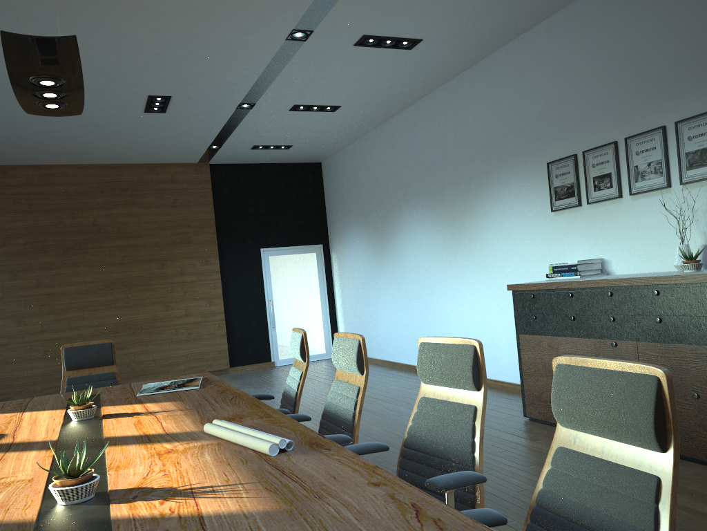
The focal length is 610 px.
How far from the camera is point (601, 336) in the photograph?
4.62 meters

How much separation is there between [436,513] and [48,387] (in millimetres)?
9570

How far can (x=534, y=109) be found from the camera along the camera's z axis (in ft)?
20.1

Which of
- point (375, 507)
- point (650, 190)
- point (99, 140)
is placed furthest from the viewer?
point (99, 140)

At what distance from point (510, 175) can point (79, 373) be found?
462 centimetres

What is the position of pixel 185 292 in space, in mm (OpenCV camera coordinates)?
(-2878, -17, 10471)

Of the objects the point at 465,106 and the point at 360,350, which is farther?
the point at 465,106

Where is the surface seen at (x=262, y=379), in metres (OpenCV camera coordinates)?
(-1.44, 1.36, 9.73)

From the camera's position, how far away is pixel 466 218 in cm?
739

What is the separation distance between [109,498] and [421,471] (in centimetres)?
123

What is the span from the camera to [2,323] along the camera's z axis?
9.39 metres

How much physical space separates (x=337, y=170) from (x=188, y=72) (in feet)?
15.7

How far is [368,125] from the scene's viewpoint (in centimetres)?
920

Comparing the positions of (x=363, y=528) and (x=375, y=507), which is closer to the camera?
(x=363, y=528)

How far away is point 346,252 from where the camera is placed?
35.7 feet

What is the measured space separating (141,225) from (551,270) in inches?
280

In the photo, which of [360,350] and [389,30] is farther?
[389,30]

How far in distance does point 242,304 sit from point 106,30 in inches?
247

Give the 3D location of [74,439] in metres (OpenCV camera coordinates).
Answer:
(-1.29, 0.67, 2.81)

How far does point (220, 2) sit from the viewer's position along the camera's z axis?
192 inches

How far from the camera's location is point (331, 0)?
504 cm

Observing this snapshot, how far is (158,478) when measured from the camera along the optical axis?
2.05m

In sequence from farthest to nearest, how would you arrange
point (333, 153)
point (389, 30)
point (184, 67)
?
point (333, 153)
point (184, 67)
point (389, 30)
